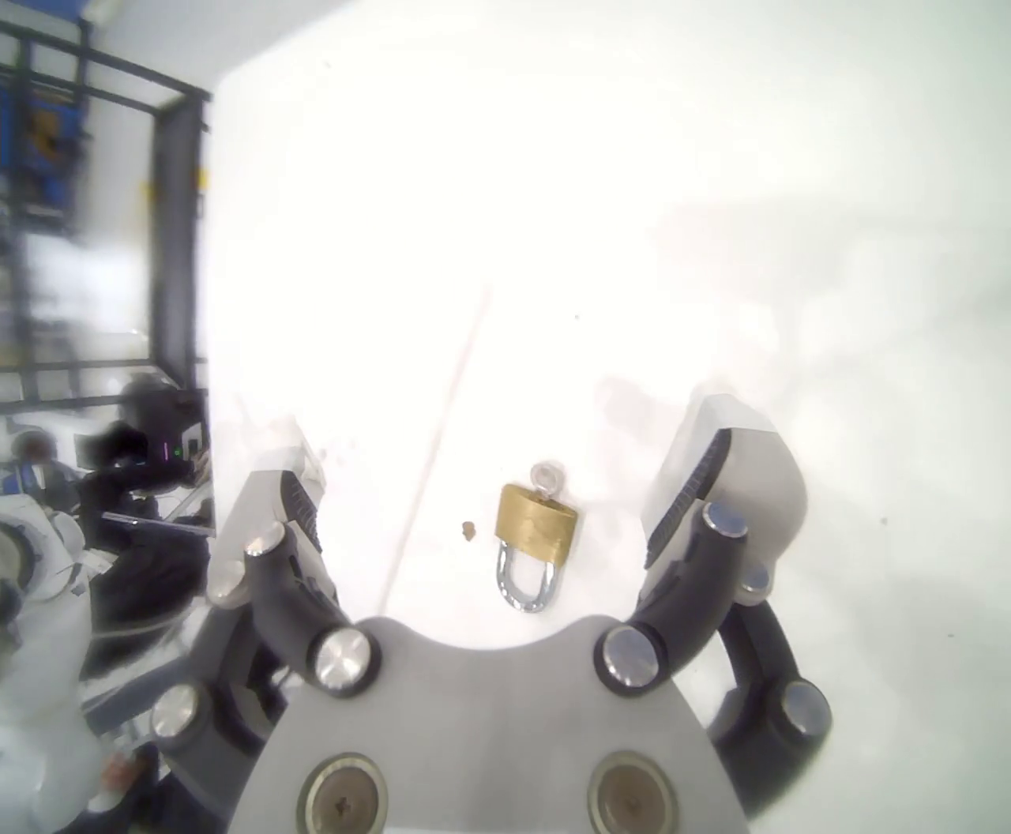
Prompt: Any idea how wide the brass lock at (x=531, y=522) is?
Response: 45 mm.

